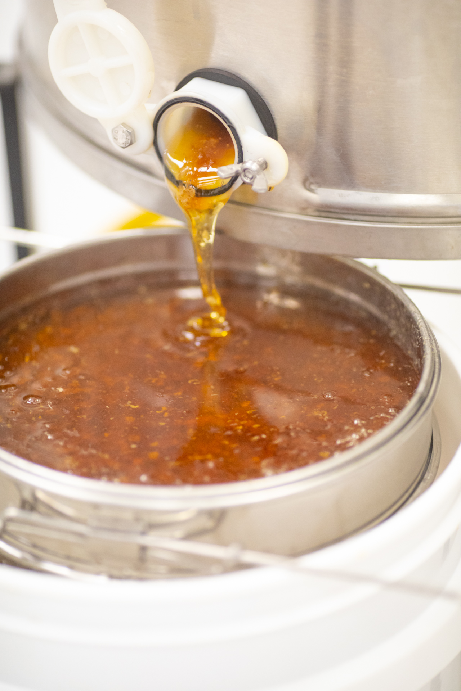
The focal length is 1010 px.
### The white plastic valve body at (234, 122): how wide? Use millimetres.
Around 72 millimetres across.

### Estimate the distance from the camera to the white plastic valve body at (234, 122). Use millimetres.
That's 542 millimetres.

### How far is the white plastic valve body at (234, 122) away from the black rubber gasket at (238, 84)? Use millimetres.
21 millimetres or so.

